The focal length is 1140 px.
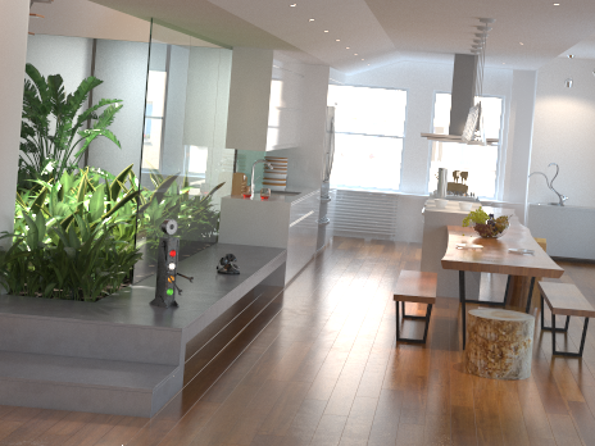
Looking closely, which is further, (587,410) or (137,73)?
(137,73)

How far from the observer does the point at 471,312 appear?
7826 millimetres

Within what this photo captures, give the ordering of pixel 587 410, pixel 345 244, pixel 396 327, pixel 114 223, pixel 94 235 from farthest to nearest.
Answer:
pixel 345 244, pixel 396 327, pixel 114 223, pixel 94 235, pixel 587 410

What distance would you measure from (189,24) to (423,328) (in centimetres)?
308

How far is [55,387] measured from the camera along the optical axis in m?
6.27

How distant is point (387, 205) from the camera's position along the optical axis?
15978 millimetres

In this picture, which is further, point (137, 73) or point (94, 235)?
point (137, 73)

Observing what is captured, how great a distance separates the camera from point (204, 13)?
737 cm

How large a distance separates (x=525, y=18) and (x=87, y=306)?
379 cm

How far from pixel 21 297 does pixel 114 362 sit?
3.29 feet

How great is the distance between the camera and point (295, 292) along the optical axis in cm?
1075

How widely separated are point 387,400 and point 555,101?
29.8ft

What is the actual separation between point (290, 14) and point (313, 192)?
5030 millimetres

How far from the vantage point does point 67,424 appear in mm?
6005

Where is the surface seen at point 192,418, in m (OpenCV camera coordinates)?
(-0.55, 1.04, 6.25)

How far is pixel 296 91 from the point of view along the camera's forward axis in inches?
503

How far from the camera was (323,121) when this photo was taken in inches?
528

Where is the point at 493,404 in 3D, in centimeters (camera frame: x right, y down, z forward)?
(119, 111, 692)

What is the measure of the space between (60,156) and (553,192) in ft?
21.9

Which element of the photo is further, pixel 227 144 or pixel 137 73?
pixel 137 73

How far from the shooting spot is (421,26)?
9847mm

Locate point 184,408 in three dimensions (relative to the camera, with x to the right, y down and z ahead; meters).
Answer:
(-0.62, 1.02, 6.45)

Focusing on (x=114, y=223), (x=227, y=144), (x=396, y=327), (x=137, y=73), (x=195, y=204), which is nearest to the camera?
(x=114, y=223)
